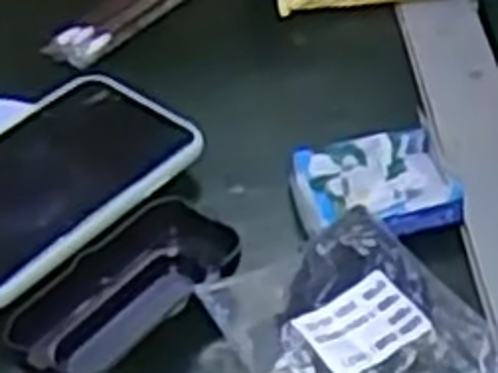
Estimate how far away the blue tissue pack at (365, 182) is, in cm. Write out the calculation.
Edges: (295, 213), (454, 180)
Real span: about 7.9 cm
Span in pixels = sqrt((454 - 295)^2 + (213 - 180)^2) = 162 px
Focal length: about 1220 px
Depth = focal length * real span / span in pixels = 1220 * 7.9 / 162 = 59.5 cm
